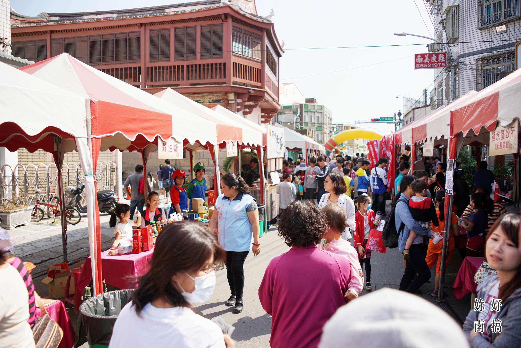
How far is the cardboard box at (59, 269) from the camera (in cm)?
494.5
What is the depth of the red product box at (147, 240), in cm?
466.4
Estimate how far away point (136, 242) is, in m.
4.582
